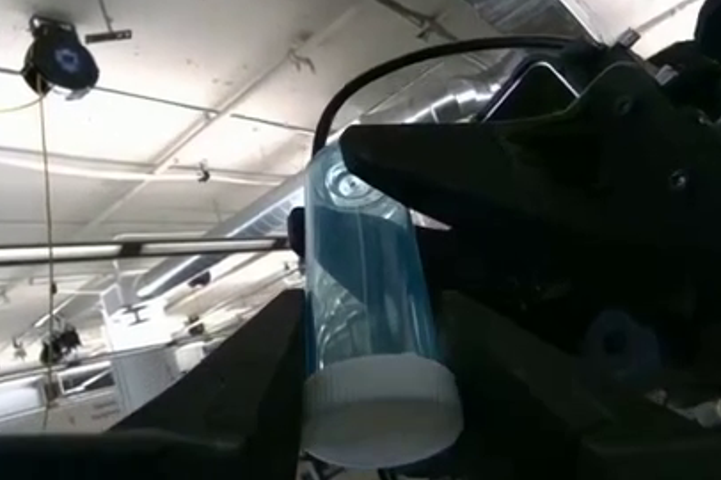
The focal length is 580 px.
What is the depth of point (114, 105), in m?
2.82
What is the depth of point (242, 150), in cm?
358.5
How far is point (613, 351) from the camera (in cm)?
12.5
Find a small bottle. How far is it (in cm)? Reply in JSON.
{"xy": [380, 393], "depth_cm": 8.2}
